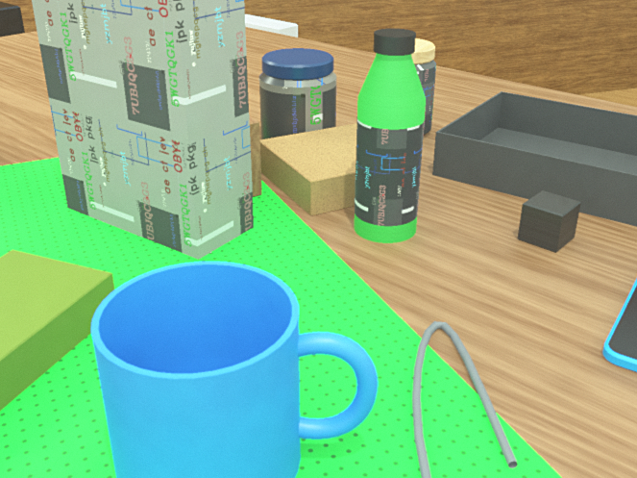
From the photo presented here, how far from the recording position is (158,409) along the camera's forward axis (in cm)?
28.8

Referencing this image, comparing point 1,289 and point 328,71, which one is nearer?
point 1,289

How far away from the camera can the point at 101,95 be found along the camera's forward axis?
524 millimetres

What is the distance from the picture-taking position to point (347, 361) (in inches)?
12.72

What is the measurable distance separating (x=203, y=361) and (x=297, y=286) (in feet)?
0.428

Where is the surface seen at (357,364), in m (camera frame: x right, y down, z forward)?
(0.018, 0.057, 0.323)

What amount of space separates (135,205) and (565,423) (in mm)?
345

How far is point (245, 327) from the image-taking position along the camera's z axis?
0.371 meters

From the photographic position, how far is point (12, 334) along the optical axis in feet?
1.314

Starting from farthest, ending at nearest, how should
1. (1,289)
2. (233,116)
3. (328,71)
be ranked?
1. (328,71)
2. (233,116)
3. (1,289)

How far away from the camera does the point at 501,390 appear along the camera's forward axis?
40.5 cm

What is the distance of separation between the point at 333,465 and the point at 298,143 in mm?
366

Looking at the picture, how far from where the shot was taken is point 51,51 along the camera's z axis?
53.8cm

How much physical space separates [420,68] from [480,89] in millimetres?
234

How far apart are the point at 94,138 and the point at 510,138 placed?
435mm

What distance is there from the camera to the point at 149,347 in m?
0.364

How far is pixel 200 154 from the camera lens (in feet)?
1.646

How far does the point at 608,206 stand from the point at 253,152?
302mm

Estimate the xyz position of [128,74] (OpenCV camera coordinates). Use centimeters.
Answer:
(-13.3, -11.5, 49.8)

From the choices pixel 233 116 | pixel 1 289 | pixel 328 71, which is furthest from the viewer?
pixel 328 71

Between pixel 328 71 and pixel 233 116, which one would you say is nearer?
pixel 233 116

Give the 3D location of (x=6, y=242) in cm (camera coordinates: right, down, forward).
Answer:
(-24.3, 0.3, 55.6)
